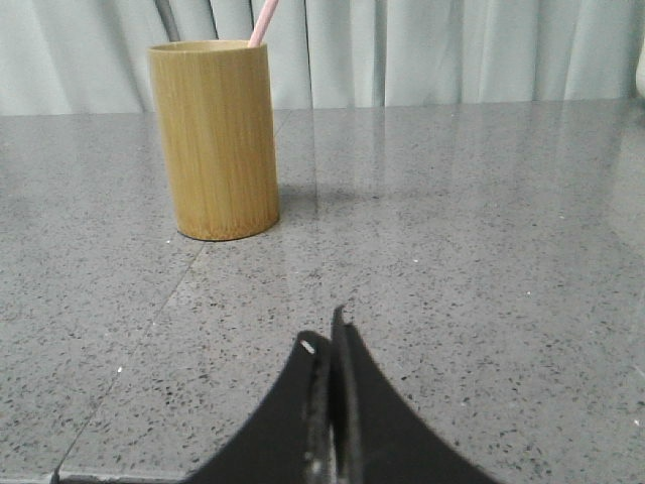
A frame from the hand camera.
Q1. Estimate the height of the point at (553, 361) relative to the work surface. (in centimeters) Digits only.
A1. 0.0

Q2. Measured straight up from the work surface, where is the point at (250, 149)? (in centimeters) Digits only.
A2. 6.4

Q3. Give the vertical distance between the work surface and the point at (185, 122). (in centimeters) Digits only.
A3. 8.7

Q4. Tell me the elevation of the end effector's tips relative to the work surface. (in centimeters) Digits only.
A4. 8.1

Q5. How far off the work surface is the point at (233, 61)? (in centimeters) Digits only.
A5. 12.3

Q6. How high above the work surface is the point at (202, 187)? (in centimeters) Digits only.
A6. 4.2

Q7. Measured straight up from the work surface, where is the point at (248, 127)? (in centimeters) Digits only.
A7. 8.0

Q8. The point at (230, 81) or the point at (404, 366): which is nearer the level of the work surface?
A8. point at (404, 366)

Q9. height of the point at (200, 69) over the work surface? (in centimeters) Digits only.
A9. 12.0

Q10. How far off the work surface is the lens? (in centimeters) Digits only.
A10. 16.0

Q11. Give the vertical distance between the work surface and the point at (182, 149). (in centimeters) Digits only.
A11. 6.8

